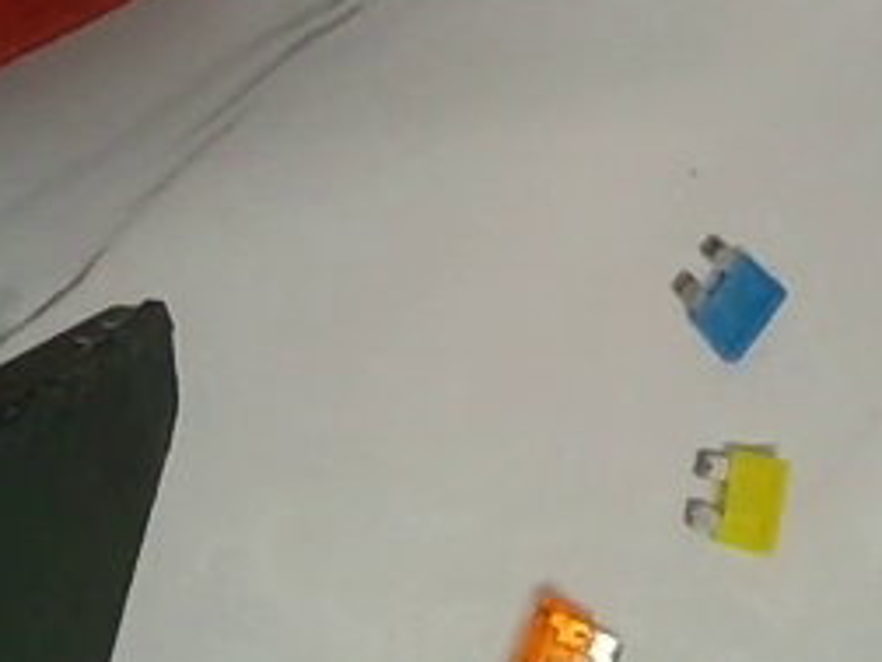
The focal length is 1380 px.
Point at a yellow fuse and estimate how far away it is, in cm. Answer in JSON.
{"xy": [740, 516], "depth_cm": 26.7}
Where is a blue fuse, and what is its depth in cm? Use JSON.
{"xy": [733, 306], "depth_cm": 27.0}
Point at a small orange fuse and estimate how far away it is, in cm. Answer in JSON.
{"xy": [561, 642], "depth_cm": 24.7}
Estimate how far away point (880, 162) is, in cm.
29.3
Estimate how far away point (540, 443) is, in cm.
25.0
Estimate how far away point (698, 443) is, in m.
0.266
